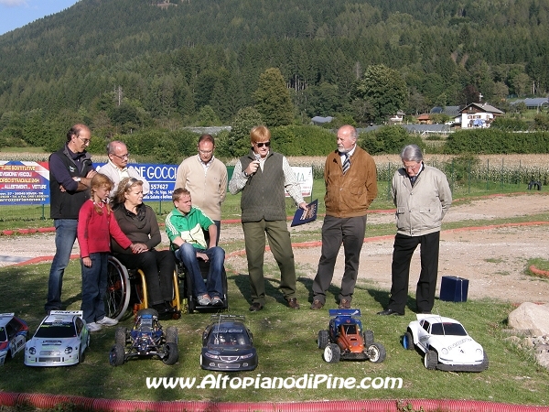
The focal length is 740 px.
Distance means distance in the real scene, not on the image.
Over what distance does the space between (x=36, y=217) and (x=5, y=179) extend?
3013 millimetres

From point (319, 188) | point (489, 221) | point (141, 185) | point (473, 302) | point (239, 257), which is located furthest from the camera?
point (319, 188)

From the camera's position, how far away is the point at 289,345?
7.92 m

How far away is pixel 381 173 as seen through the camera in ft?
168

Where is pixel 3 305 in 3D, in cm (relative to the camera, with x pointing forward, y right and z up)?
(1012, -372, -136)

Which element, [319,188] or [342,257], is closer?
[342,257]

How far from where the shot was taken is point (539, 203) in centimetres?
3531

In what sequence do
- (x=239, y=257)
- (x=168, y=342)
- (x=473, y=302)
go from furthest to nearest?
(x=239, y=257) > (x=473, y=302) > (x=168, y=342)

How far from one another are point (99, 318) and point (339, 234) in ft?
10.7

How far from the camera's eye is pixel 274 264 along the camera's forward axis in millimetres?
15555

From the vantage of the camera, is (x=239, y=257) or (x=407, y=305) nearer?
(x=407, y=305)

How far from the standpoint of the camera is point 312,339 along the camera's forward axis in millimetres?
8133

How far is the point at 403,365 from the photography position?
23.9ft

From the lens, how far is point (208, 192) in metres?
10.2

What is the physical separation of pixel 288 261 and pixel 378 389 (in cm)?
344

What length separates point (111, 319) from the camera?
866 cm

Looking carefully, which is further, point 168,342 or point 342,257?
point 342,257

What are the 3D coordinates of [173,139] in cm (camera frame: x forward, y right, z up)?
(7419, -1017, 667)

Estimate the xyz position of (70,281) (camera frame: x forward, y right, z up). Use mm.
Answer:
(12141, -3350, -1242)

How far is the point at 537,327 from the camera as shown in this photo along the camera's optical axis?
354 inches

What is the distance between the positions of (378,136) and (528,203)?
4415 cm

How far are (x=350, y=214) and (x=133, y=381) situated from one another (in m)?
4.00

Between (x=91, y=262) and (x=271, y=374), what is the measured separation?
2.84 m
